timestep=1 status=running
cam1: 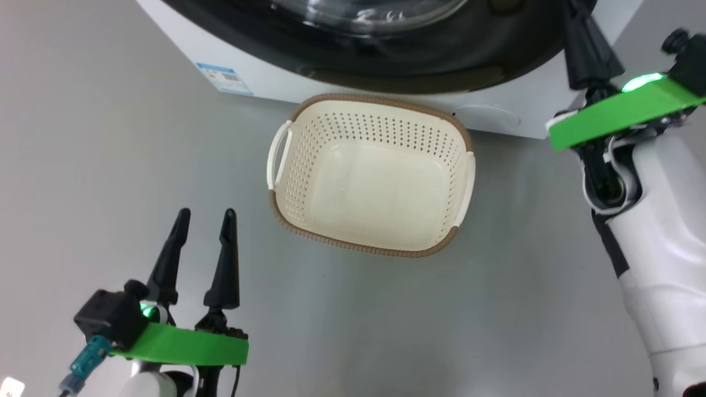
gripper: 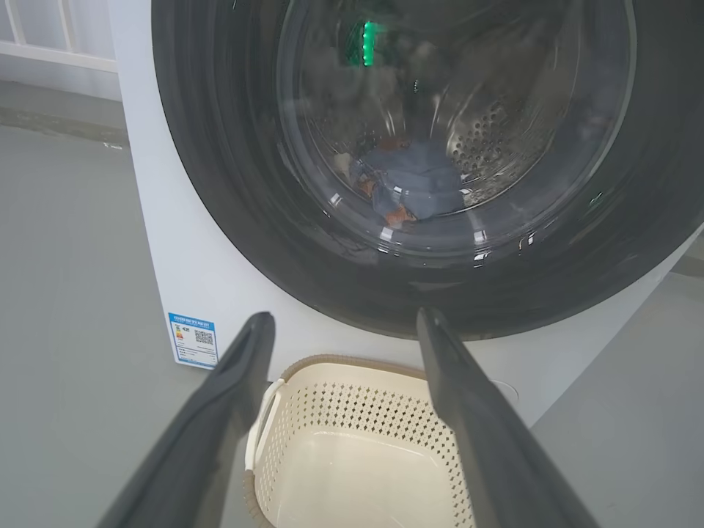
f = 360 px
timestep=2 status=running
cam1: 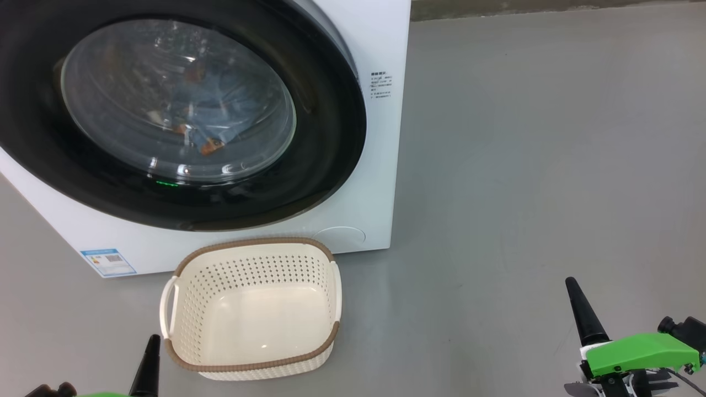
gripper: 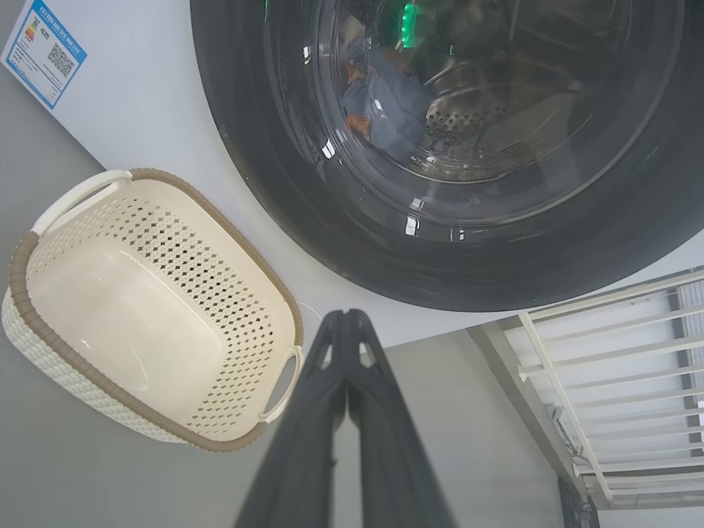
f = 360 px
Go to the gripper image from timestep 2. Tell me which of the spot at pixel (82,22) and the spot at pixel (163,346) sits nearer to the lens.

spot at pixel (82,22)

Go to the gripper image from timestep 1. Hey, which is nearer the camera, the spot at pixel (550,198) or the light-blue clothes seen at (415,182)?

spot at pixel (550,198)

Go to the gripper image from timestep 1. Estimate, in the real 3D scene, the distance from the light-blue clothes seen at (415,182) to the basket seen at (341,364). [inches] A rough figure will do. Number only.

10

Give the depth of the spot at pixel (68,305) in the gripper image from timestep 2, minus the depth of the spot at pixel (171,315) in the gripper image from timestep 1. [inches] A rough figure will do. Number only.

-4

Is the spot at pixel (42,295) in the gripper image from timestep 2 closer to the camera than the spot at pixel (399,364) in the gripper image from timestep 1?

Yep

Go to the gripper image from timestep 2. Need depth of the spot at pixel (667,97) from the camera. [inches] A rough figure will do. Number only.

11

